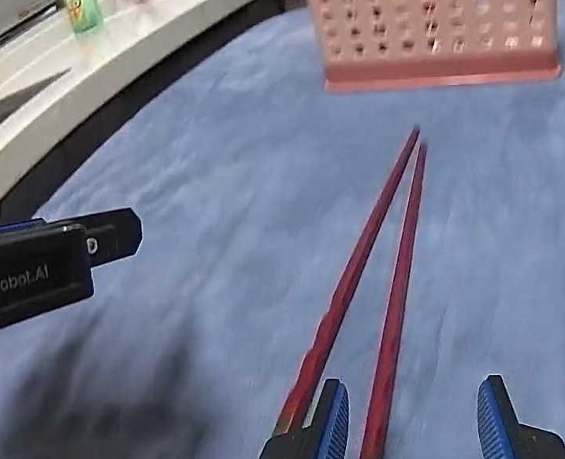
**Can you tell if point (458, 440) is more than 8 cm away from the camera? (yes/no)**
Yes.

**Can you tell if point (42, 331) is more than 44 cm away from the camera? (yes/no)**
No.

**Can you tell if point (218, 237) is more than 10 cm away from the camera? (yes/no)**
Yes.

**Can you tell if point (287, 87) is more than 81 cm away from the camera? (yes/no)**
No.

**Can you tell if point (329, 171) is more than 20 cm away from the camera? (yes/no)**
Yes.

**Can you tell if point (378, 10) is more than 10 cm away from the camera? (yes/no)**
Yes.

